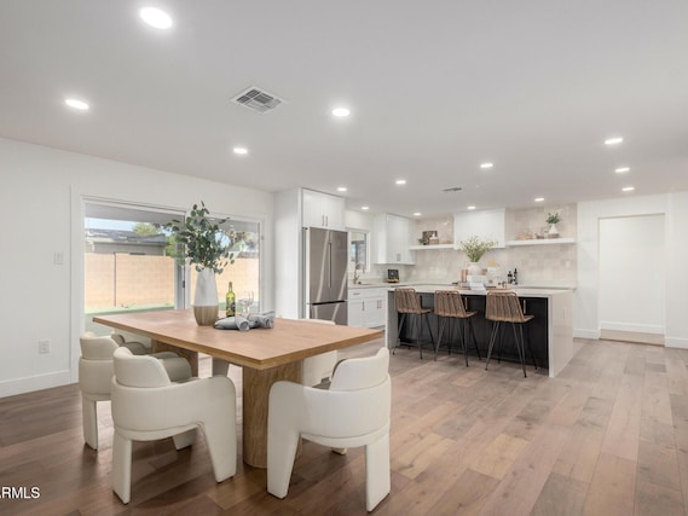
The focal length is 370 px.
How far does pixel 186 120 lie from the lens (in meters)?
2.97

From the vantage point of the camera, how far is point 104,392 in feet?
7.54

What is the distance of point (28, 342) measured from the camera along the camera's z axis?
357 centimetres

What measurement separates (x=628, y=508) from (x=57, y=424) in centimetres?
372

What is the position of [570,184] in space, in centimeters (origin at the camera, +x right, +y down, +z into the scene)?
(310, -101, 510)

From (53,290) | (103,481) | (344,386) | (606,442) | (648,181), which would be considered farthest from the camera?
(648,181)

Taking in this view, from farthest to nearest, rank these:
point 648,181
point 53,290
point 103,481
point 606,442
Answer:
point 648,181 > point 53,290 > point 606,442 > point 103,481

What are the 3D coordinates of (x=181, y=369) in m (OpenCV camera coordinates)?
(-1.04, 0.71, 2.37)

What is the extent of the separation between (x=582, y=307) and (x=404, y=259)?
3.44 metres

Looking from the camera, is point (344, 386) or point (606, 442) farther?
point (606, 442)

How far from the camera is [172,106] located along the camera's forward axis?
2.72 m

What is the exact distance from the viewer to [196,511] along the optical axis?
5.83 feet

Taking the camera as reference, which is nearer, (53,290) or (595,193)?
(53,290)

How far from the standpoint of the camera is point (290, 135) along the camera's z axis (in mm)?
3291

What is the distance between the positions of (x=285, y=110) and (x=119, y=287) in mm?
3038

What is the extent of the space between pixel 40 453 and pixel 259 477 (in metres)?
1.50

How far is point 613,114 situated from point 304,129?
2.39m

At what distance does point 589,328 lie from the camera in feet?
21.0

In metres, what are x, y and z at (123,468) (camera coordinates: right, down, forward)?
(-1.10, 1.05, 1.83)

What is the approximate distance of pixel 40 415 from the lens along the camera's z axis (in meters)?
2.99

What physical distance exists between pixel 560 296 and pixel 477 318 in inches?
41.5

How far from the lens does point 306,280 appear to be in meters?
5.47

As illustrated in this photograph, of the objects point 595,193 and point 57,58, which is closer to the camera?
point 57,58
